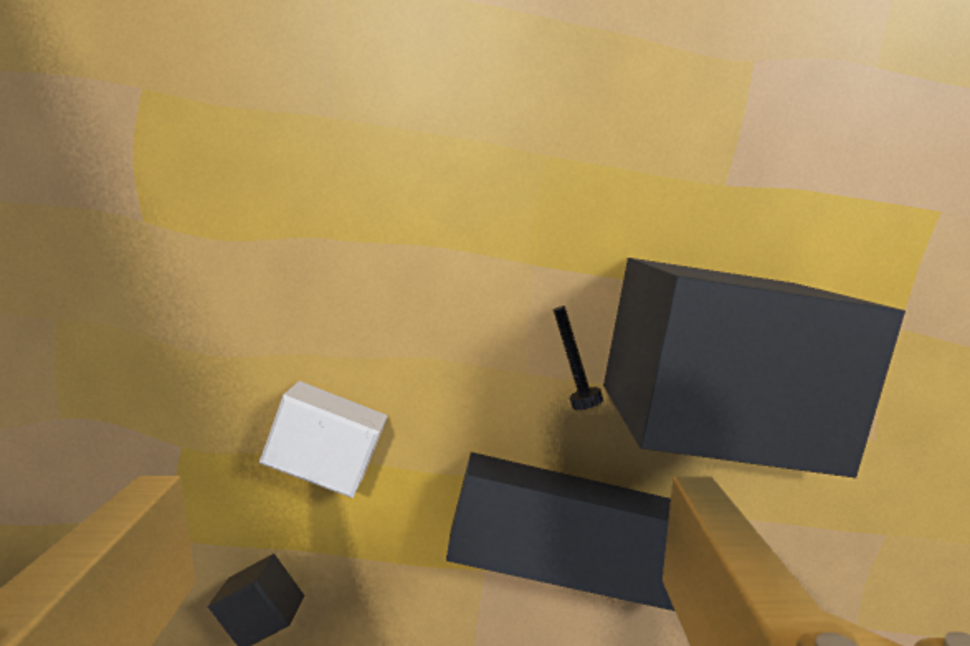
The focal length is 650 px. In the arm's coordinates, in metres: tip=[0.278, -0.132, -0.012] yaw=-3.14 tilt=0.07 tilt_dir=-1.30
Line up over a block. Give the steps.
Block: at (323, 438)
Where the gripper would land: (457, 407)
Gap right in the image ~ -0.036 m
Gap up in the image ~ -0.005 m
Image right, in the arm's axes = (cos(yaw), sin(yaw)) = (cos(-3.14), sin(-3.14)) = (-1.000, -0.002)
Image up, in the arm's axes = (-sin(yaw), cos(yaw)) = (0.002, -1.000)
Move = gap right * image right + gap up * image up = -0.036 * (-1.000, -0.002) + (-0.005) * (0.002, -1.000) = (0.036, 0.005) m
Target = tip + move = (0.278, -0.132) + (0.036, 0.005) = (0.314, -0.127) m
Distance to move = sqrt(0.036**2 + 0.005**2) = 0.036 m
Lined up before moving (within 0.02 m)? 0.036 >= 0.02, so no
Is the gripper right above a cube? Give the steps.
Cube: at (256, 602)
Where the gripper would land: (457, 407)
Gap right in the image ~ -0.058 m
Gap up in the image ~ -0.056 m
Image right, in the arm's axes = (cos(yaw), sin(yaw)) = (cos(-3.14), sin(-3.14)) = (-1.000, -0.002)
Image up, in the arm's axes = (-sin(yaw), cos(yaw)) = (0.002, -1.000)
Move = gap right * image right + gap up * image up = -0.058 * (-1.000, -0.002) + (-0.056) * (0.002, -1.000) = (0.058, 0.056) m
Target = tip + move = (0.278, -0.132) + (0.058, 0.056) = (0.336, -0.076) m
Distance to move = sqrt(0.058**2 + 0.056**2) = 0.081 m
Lined up (within 0.02 m)? 0.081 >= 0.02, so no
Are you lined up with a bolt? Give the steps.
Bolt: at (579, 374)
Where the gripper would land: (457, 407)
Gap right in the image ~ 0.036 m
Gap up in the image ~ 0.012 m
Image right, in the arm's axes = (cos(yaw), sin(yaw)) = (cos(-3.14), sin(-3.14)) = (-1.000, -0.002)
Image up, in the arm's axes = (-sin(yaw), cos(yaw)) = (0.002, -1.000)
Move = gap right * image right + gap up * image up = 0.036 * (-1.000, -0.002) + 0.012 * (0.002, -1.000) = (-0.036, -0.012) m
Target = tip + move = (0.278, -0.132) + (-0.036, -0.012) = (0.242, -0.144) m
Distance to move = sqrt((-0.036)**2 + (-0.012)**2) = 0.038 m
Lined up (within 0.02 m)? 0.038 >= 0.02, so no
